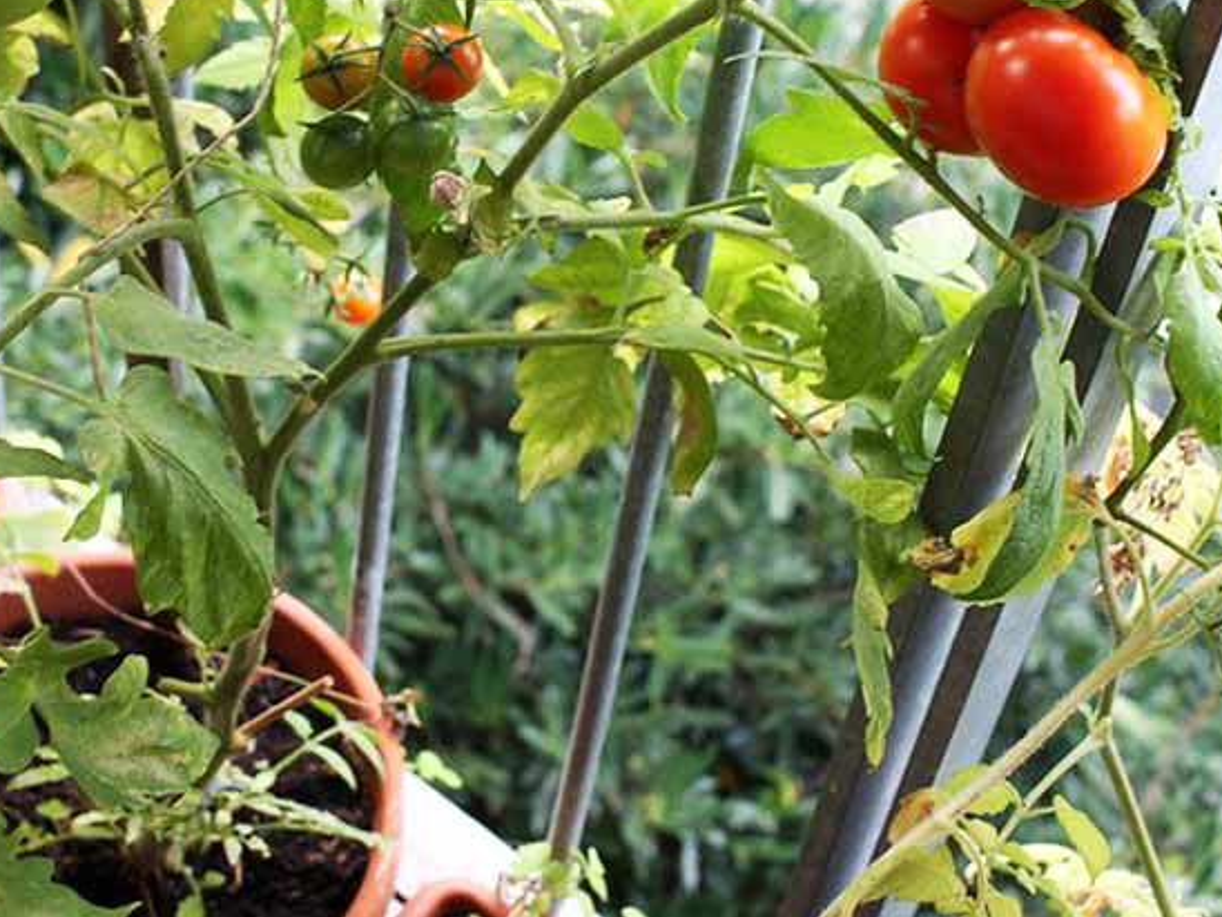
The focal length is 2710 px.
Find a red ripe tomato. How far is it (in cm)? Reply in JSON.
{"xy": [1062, 110], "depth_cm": 78.4}
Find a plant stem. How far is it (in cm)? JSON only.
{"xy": [1049, 724], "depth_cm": 90.7}
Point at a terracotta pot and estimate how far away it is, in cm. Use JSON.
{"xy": [117, 592], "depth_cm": 130.5}
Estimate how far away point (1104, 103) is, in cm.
79.0
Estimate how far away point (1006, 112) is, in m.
0.797
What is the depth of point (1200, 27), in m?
0.845
